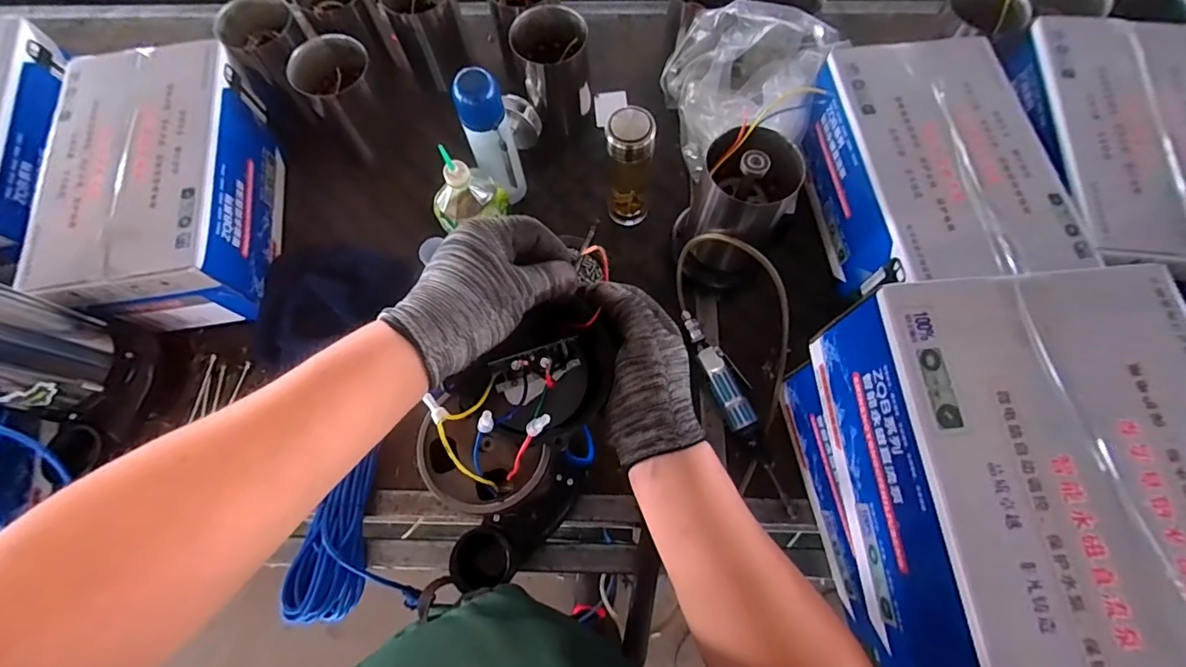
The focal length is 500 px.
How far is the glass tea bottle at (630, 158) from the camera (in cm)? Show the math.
Edge pixels: (630, 105), (630, 226)
True size ≈ 18.5 cm
Size in pixels = 226 - 105 = 121 px
Distance from the camera = focal length × true size / size in pixels = 500 × 18.5 / 121 = 76.4 cm
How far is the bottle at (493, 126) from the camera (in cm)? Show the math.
Edge pixels: (466, 67), (513, 204)
True size ≈ 21.7 cm
Size in pixels = √((513 - 466)² + (204 - 67)²) = 145 px
Distance from the camera = focal length × true size / size in pixels = 500 × 21.7 / 145 = 74.8 cm
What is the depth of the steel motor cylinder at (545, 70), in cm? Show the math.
Edge pixels: (546, 4), (554, 135)
True size ≈ 22.7 cm
Size in pixels = √((554 - 546)² + (135 - 4)²) = 131 px
Distance from the camera = focal length × true size / size in pixels = 500 × 22.7 / 131 = 86.6 cm
